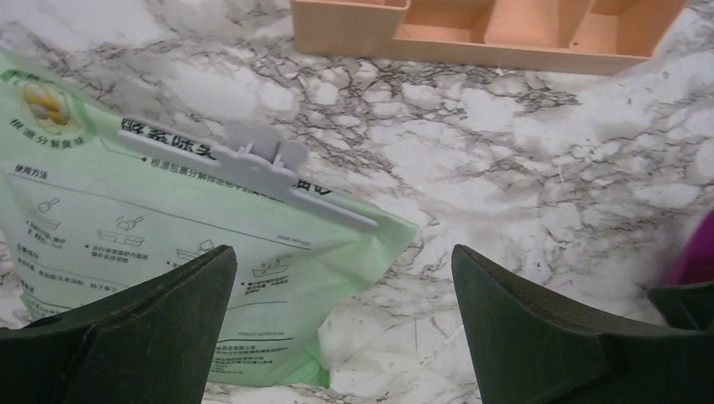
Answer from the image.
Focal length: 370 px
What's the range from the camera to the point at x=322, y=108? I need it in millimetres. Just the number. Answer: 338
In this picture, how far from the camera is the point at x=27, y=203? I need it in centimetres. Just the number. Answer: 20.6
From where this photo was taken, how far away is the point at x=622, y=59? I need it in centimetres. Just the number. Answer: 33.2
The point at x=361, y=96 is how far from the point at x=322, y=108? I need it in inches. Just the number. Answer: 1.5
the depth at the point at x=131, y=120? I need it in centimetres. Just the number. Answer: 18.9
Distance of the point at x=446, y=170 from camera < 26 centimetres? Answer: No.
